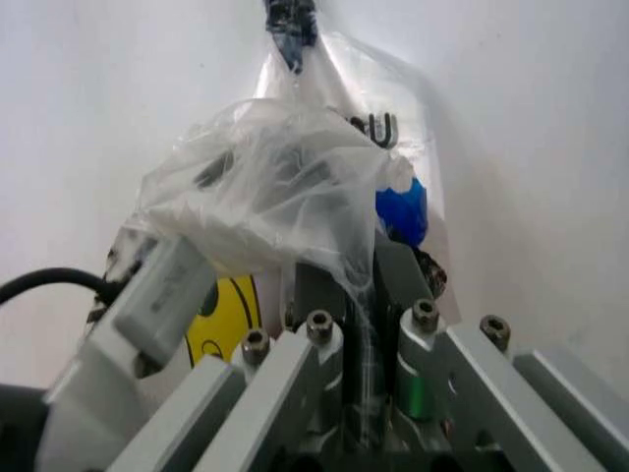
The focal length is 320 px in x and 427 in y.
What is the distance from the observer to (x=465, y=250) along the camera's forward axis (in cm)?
44.2

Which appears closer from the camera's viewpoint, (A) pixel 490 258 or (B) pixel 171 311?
(B) pixel 171 311

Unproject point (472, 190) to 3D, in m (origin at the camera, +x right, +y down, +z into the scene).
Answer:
(0.214, -0.049, 0.424)

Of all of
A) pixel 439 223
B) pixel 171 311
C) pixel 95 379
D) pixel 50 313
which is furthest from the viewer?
pixel 50 313

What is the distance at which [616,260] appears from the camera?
42.5 cm

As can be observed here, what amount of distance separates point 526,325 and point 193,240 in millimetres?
492

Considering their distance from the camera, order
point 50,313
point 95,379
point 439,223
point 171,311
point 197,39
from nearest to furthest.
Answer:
1. point 95,379
2. point 171,311
3. point 439,223
4. point 197,39
5. point 50,313

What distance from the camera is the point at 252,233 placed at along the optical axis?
0.113 metres

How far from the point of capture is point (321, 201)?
4.53 inches

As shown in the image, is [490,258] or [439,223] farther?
[490,258]

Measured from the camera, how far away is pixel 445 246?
348 mm

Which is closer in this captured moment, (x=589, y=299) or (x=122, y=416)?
(x=122, y=416)

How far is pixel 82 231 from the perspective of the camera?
0.505 meters

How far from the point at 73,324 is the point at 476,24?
0.710 meters

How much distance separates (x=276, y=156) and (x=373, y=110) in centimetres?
26.4

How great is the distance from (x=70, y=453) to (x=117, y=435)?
1.5cm

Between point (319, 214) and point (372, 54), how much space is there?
319 mm

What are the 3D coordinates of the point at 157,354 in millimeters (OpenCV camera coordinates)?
(-66, 37, 136)

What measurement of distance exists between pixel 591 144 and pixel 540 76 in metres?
0.095

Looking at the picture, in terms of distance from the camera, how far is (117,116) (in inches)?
17.89

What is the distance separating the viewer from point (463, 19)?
380 millimetres

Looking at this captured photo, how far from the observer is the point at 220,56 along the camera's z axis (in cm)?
42.0

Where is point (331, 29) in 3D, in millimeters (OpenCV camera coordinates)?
(24, -192, 386)
